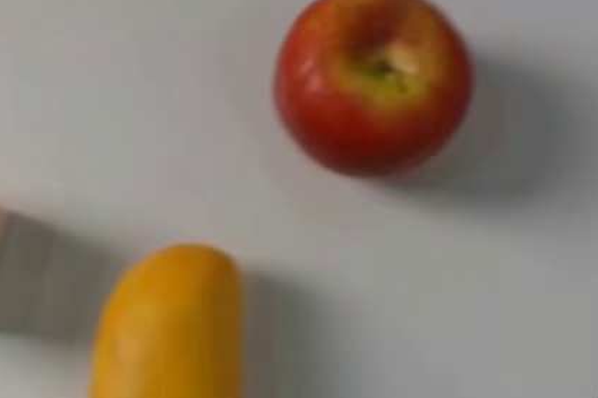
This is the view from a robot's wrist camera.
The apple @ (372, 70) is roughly 8.2cm across.
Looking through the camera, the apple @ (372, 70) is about 36.1cm away.
